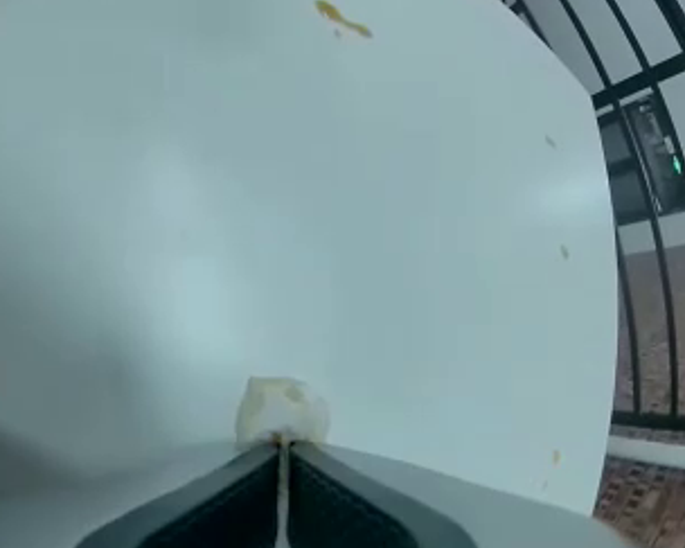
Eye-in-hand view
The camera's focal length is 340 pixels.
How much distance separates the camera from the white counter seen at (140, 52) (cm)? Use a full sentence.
The camera sees the white counter seen at (140, 52) at a depth of 9.6 centimetres.

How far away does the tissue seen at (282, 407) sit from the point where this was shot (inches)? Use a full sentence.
The estimated depth of the tissue seen at (282, 407) from the camera is 4.6 inches.

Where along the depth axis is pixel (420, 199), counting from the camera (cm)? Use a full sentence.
The distance from the camera to pixel (420, 199) is 15.2 centimetres.

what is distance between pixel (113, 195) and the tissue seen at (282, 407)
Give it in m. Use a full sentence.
Going straight from pixel (113, 195) to the tissue seen at (282, 407) covers 0.093 metres.

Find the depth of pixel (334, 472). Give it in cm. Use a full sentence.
The distance from the camera to pixel (334, 472) is 8.5 centimetres.

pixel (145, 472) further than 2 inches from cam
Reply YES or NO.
YES

